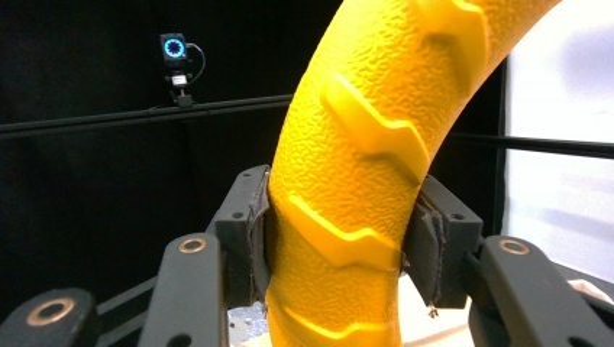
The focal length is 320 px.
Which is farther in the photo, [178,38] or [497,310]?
[178,38]

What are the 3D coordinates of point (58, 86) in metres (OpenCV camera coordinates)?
(-0.722, -0.258, 0.911)

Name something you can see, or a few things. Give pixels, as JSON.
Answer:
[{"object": "yellow ring", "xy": [362, 145]}]

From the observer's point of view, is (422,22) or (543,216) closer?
(422,22)

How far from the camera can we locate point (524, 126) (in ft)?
4.62

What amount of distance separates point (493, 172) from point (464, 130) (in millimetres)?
206

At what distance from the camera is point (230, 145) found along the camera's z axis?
47.24 inches

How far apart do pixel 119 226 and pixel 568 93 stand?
5.802 ft

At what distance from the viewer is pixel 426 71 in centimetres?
6.8

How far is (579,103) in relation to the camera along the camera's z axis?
4.014 ft

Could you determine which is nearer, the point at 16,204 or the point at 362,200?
the point at 362,200

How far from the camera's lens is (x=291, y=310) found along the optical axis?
8.7 centimetres

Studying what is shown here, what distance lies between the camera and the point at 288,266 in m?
0.09

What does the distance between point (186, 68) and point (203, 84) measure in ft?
0.27

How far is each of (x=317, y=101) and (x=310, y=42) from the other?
4.291ft

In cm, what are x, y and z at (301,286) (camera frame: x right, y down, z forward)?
(-0.1, 3.0, 8.4)

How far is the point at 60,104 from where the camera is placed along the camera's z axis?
919 millimetres

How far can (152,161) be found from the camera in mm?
1073
